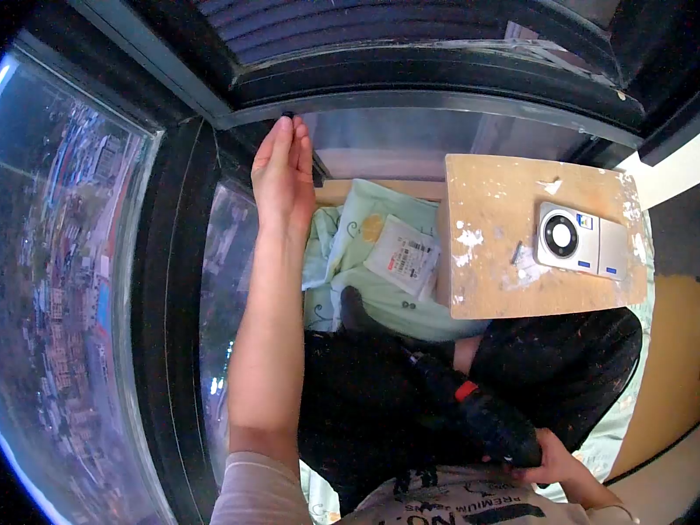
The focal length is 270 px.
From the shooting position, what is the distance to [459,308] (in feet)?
0.918

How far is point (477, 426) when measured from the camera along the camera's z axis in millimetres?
426

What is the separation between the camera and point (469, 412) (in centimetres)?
43.0

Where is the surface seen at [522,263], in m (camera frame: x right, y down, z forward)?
(0.198, 0.003, 0.265)

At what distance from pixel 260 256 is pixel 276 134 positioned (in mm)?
139

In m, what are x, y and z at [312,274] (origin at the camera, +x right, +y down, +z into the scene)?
(-0.076, 0.024, 0.542)

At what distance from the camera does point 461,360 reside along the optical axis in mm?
423

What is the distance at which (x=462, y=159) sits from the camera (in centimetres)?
29.2

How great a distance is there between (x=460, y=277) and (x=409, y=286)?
0.245 m

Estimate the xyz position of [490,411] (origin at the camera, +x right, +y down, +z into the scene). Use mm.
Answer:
(267, 294, 414)

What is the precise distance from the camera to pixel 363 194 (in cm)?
49.7

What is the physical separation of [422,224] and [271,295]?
0.370 metres

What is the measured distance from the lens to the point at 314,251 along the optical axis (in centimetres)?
57.1

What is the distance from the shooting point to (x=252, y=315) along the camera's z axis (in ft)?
0.930

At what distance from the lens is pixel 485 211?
0.281 meters

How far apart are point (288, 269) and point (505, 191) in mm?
270

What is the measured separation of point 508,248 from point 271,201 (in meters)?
0.272
